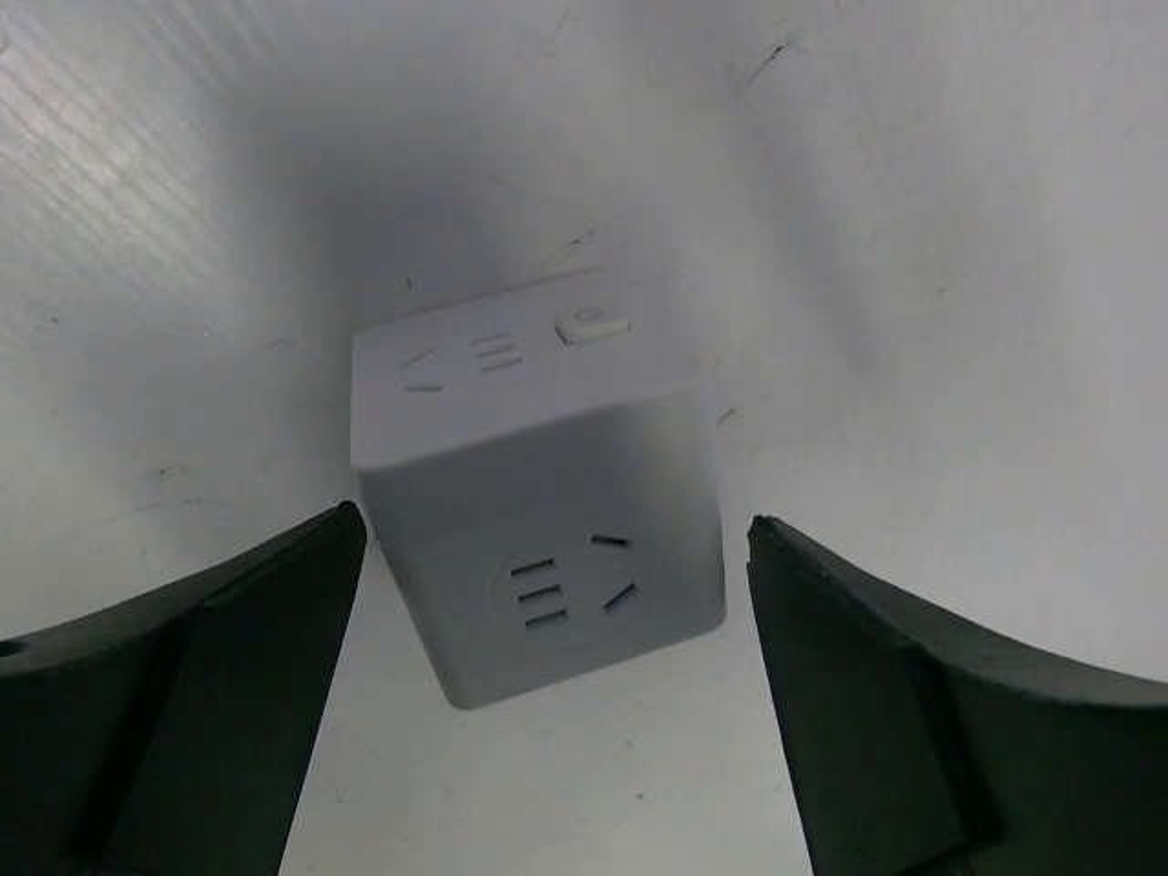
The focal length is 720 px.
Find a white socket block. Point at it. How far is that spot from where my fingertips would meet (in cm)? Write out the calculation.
Where the fingertips would meet: pixel (552, 527), depth ≈ 14.9 cm
White socket block: pixel (533, 464), depth ≈ 11.2 cm
Forward = object depth − fingertip depth = 11.2 − 14.9 = -3.7 cm
Right of the fingertips ≈ -0.2 cm
Down from the fingertips ≈ -1.4 cm
Straight-line distance = √(forward² + right² + down²) = √((-3.7)² + (-0.2)² + (-1.4)²) = 4.0 cm
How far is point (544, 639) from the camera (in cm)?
13.0
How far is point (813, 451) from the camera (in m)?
0.21
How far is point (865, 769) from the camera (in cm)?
8.9
